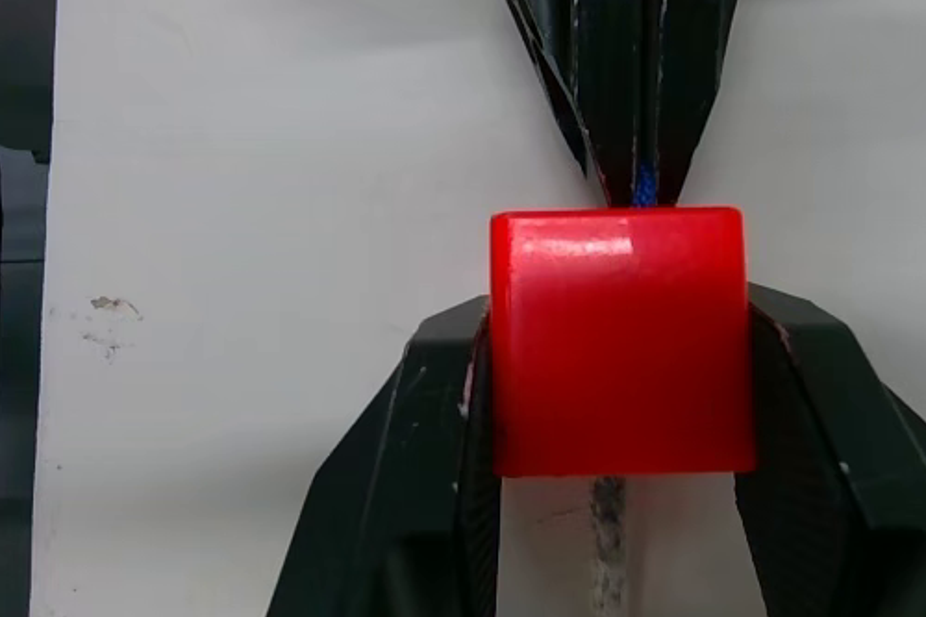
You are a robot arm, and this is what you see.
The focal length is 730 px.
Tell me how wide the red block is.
2.8 cm
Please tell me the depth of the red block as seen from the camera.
8.0 cm
